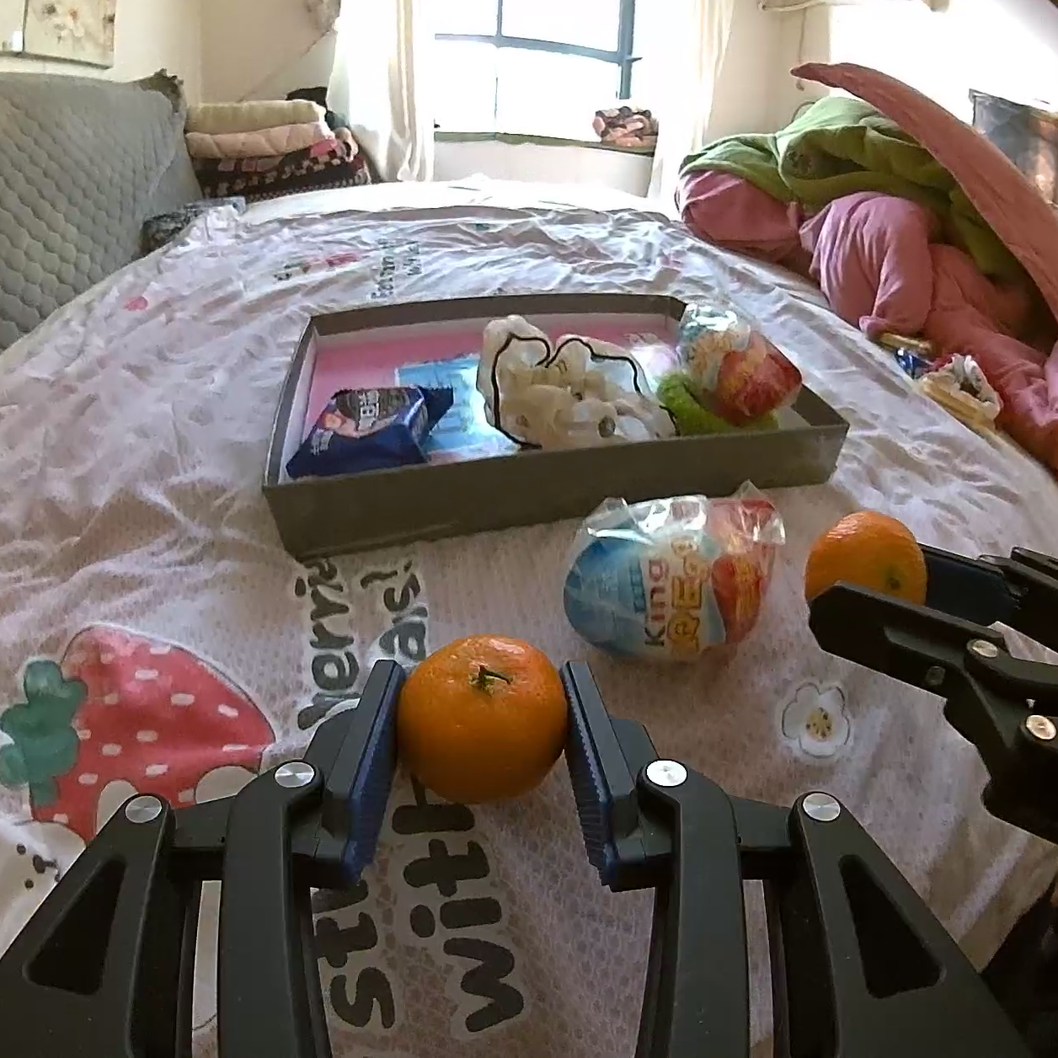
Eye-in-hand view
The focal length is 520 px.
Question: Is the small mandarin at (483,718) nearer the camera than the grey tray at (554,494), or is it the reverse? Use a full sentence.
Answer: For the small mandarin at (483,718) versus the grey tray at (554,494), closer to the camera is the small mandarin.

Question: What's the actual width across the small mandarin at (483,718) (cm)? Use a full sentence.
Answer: The small mandarin at (483,718) has a width of 3.5 cm.

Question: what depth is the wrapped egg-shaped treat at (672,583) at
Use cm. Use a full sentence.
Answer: Along the camera's viewing axis, the wrapped egg-shaped treat at (672,583) is 14.0 cm out.

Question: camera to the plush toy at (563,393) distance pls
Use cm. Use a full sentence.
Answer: The plush toy at (563,393) is at a depth of 21.9 cm.

